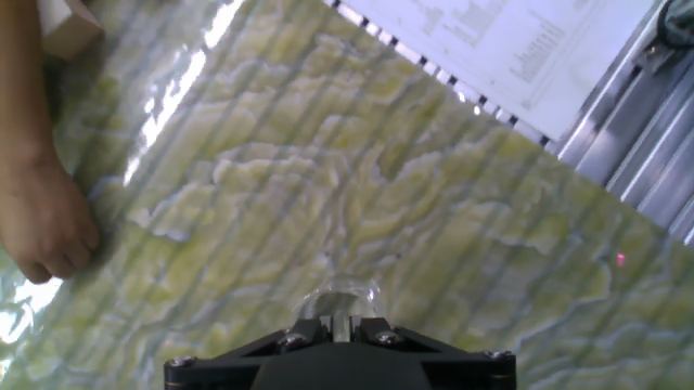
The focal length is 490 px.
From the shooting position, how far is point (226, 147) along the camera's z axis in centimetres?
57.2

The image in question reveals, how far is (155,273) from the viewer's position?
1.896ft

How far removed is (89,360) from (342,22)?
495 millimetres

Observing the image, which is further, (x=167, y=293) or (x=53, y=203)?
(x=167, y=293)

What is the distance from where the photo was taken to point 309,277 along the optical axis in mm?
561

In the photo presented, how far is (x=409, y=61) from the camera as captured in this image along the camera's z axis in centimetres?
55.2

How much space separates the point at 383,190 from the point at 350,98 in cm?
11.2

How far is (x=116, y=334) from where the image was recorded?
1.907 ft

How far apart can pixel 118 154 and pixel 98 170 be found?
0.105ft

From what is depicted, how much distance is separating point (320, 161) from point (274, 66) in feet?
0.40

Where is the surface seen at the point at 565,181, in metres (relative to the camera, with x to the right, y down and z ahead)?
(0.234, -0.010, 0.536)

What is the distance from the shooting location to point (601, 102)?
21.03 inches

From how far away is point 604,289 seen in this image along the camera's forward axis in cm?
53.0

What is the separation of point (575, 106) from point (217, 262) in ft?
1.44

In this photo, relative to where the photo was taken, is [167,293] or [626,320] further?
[167,293]

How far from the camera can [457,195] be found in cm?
54.7

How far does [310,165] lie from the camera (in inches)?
22.13

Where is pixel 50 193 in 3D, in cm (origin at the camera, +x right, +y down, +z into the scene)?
(-32.0, 0.3, 52.5)

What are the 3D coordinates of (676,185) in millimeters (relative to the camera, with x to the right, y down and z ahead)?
(349, -5, 527)

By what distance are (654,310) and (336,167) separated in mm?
376
